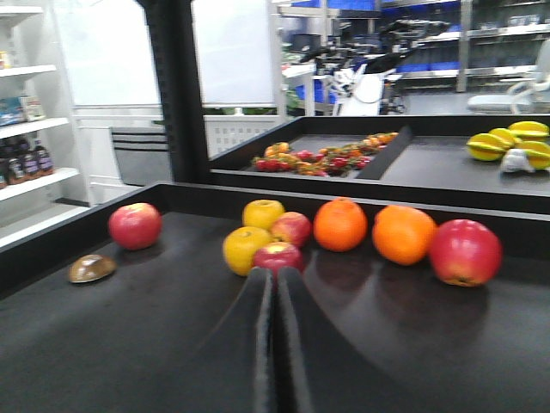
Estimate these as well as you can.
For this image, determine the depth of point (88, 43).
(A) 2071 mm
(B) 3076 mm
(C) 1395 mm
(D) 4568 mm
A

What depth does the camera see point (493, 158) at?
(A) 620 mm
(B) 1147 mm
B

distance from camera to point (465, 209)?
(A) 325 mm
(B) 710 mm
B

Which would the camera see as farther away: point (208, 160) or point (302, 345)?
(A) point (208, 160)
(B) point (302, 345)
A

